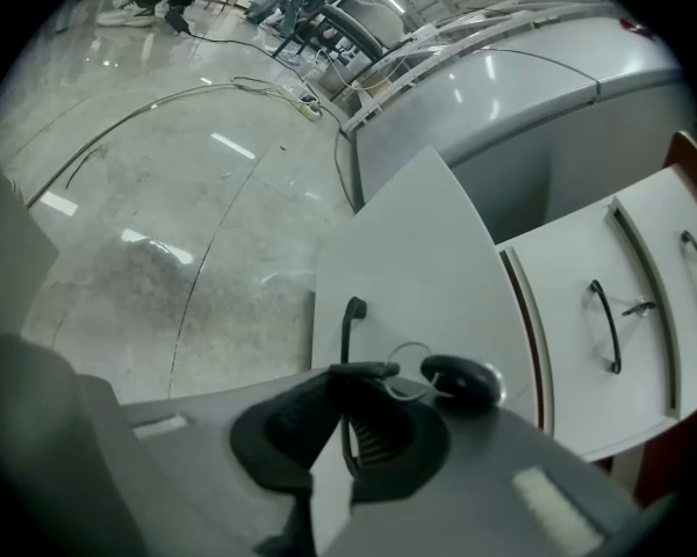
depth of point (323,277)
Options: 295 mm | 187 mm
187 mm

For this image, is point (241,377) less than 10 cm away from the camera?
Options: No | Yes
No

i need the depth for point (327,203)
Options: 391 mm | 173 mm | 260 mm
391 mm

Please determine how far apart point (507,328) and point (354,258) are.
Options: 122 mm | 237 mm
122 mm

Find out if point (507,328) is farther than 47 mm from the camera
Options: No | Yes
Yes

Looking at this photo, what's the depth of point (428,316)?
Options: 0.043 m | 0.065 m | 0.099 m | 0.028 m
0.099 m

